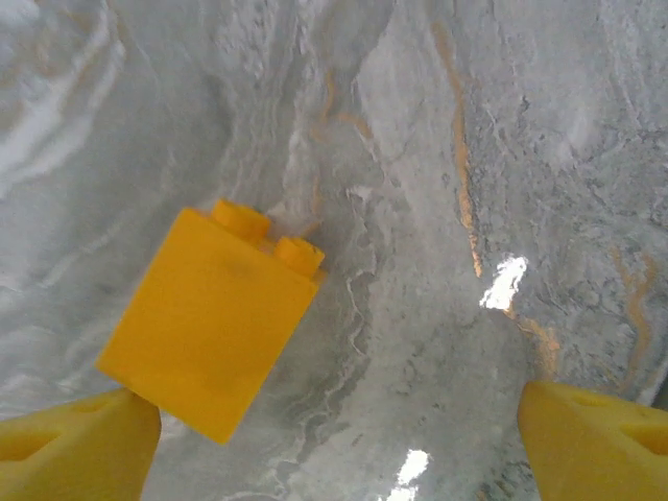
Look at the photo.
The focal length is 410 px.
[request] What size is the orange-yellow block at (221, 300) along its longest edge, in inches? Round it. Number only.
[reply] 2
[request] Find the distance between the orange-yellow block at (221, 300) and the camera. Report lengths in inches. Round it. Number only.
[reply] 3
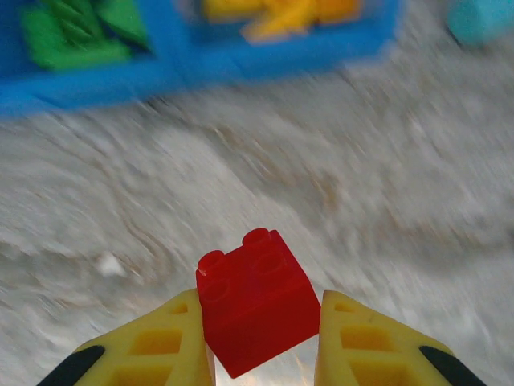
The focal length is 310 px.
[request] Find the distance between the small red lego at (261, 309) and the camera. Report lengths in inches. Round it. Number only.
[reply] 3
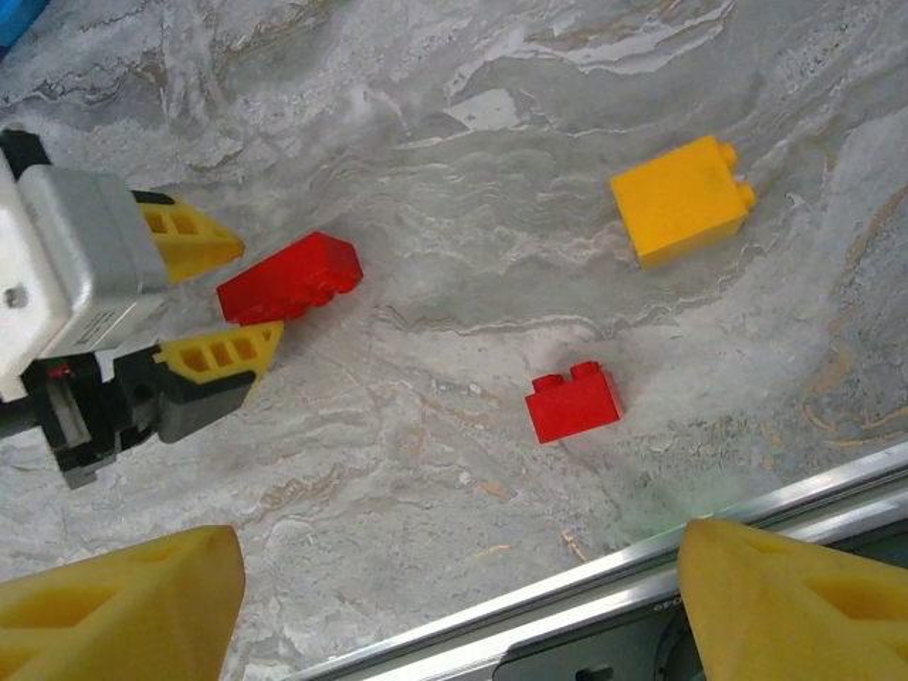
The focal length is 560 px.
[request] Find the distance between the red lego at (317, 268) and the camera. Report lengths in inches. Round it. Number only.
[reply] 10
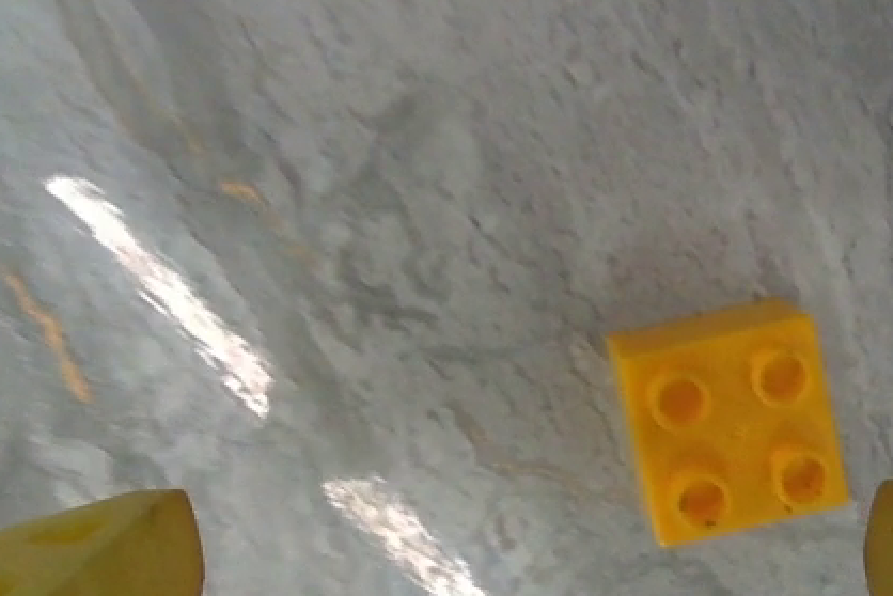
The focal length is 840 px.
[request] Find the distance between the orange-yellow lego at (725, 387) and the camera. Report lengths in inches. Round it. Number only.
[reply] 5
